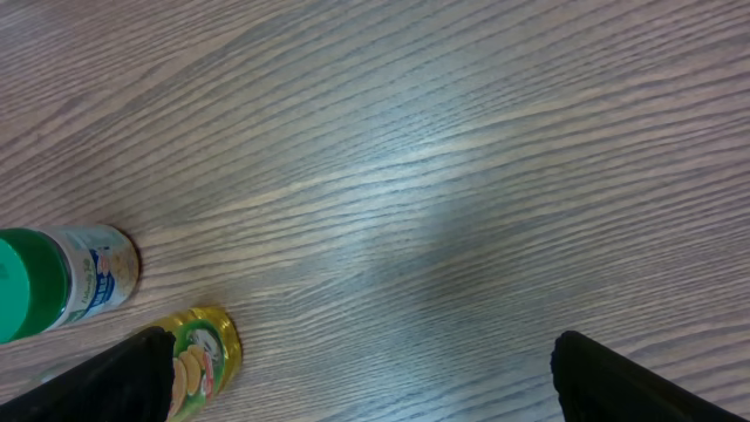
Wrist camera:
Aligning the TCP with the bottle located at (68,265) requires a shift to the left.
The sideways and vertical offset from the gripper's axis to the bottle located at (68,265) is 7.3 in to the left and 2.2 in down.
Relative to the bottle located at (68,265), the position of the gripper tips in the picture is lower.
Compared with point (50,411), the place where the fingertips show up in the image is higher.
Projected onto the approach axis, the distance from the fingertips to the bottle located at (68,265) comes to 4.8 in.
